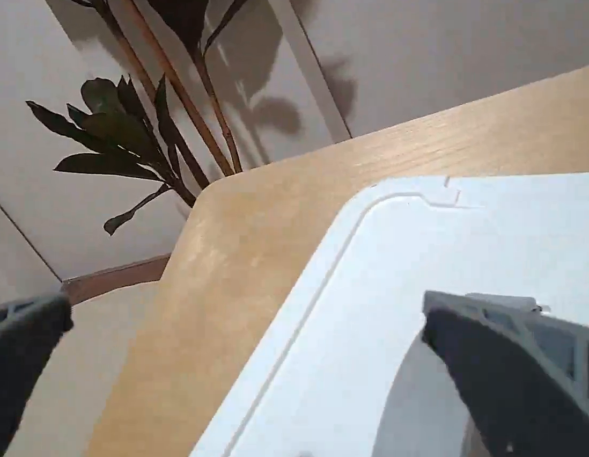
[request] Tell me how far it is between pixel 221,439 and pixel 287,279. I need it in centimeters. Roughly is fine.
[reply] Roughly 10 centimeters in a straight line.
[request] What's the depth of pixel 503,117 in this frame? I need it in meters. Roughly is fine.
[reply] Approximately 0.31 meters.
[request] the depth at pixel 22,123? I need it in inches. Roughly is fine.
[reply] 63 inches or so.
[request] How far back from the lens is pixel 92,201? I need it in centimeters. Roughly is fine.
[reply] Maybe 178 centimeters.
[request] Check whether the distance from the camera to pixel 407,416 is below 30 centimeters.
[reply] yes
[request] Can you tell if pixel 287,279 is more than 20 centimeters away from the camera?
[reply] yes
